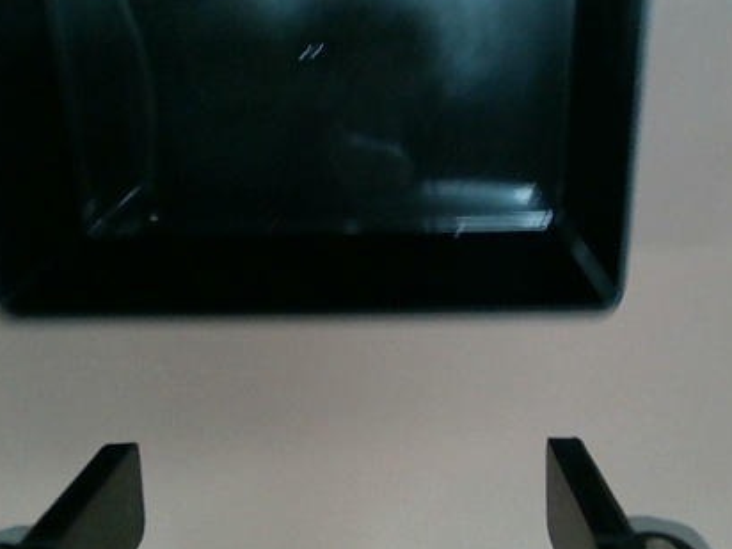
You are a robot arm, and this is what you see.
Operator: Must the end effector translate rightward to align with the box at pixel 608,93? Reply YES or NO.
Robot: YES
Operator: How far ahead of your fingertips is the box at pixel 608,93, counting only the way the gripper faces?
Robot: About 206 millimetres, forward only.
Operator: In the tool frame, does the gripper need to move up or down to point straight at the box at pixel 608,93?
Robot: Move up.
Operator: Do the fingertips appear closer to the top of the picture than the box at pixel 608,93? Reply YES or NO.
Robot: NO.
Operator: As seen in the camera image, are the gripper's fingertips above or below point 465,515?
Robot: In the camera image, the gripper's fingertips are above point 465,515.
